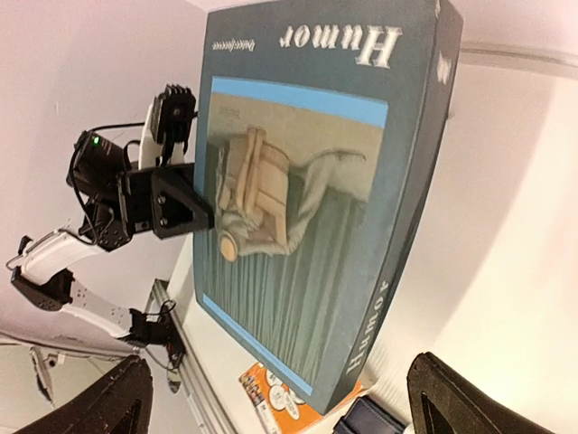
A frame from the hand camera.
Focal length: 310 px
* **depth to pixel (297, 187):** 7 in
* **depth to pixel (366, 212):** 6 in
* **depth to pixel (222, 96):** 8 in
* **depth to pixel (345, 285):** 6 in
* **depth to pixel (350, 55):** 5 in
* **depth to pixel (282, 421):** 15 in
